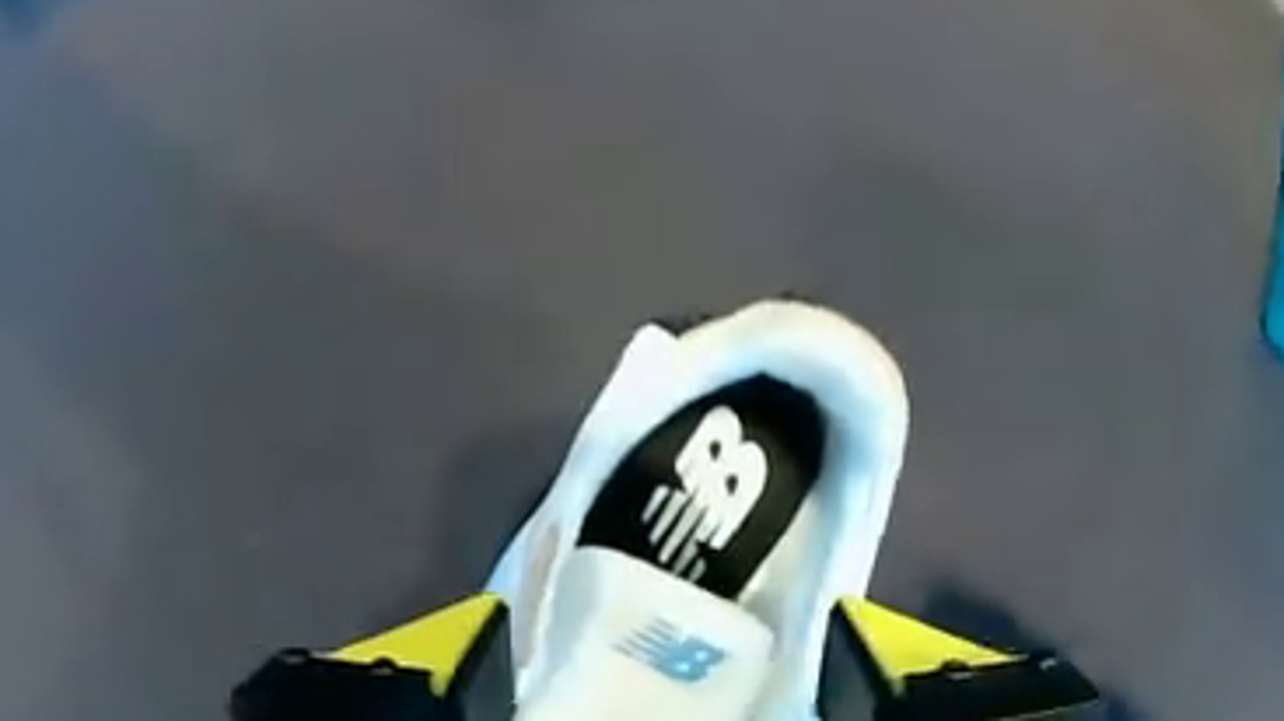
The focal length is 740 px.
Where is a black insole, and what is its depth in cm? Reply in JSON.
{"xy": [704, 495], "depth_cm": 19.1}
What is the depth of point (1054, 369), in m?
0.307
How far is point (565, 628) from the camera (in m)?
0.173
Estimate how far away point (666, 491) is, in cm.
19.0
